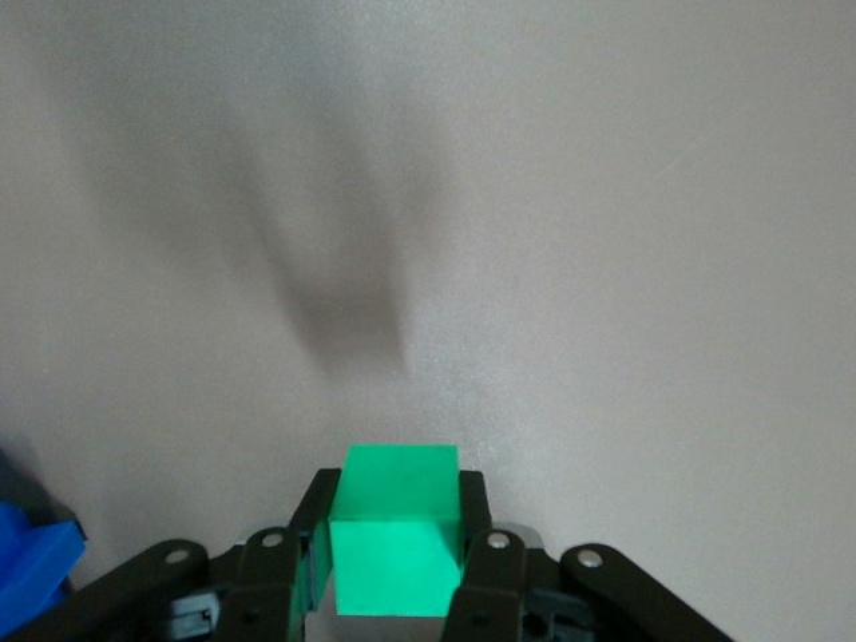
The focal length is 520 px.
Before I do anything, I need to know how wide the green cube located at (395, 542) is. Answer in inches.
The green cube located at (395, 542): about 1.3 in.
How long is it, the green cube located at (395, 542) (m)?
That's around 0.046 m.
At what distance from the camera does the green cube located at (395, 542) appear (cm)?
Looks like 12.9 cm.
